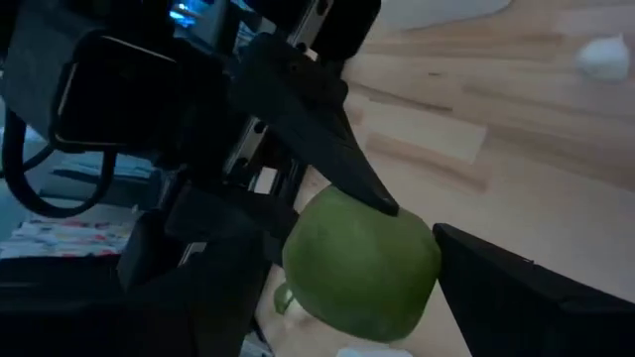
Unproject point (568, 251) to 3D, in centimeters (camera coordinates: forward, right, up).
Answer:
(25.8, 20.0, -5.7)

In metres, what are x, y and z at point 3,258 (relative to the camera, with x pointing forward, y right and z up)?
(2.819, -2.796, -0.684)

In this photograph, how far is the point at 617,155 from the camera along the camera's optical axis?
0.245 m

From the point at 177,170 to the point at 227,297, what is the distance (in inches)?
4.05

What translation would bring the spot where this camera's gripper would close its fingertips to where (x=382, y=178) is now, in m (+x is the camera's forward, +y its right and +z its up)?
(0.333, 0.074, 0.021)

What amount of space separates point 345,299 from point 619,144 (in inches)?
10.83

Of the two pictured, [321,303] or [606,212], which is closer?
[321,303]

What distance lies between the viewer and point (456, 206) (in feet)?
1.133

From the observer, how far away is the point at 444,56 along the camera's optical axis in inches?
15.70

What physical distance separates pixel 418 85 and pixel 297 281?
38.0cm

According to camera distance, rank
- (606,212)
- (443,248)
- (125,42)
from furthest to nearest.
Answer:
(606,212)
(125,42)
(443,248)

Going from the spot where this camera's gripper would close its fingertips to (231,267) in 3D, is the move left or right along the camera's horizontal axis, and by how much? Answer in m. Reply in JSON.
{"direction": "left", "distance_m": 0.032}

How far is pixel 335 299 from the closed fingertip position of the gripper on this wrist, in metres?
0.022

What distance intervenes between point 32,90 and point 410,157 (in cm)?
36.7

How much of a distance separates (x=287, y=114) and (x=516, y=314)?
3.78 inches

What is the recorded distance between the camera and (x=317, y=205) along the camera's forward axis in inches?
4.36

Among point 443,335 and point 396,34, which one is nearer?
point 443,335

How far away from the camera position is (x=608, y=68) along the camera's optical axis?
0.813 feet

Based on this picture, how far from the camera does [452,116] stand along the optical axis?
0.371m

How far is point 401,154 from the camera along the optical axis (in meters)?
0.423

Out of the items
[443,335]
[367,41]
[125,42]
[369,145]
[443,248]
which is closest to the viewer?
[443,248]

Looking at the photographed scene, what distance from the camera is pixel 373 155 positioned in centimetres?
46.6

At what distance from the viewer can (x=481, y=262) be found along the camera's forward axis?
3.10 inches

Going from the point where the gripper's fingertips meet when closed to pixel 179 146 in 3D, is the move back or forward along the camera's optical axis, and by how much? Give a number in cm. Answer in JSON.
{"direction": "forward", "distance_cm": 4.6}

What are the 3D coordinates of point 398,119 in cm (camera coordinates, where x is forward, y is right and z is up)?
(44.0, 10.6, 8.3)

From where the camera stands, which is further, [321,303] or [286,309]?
[286,309]
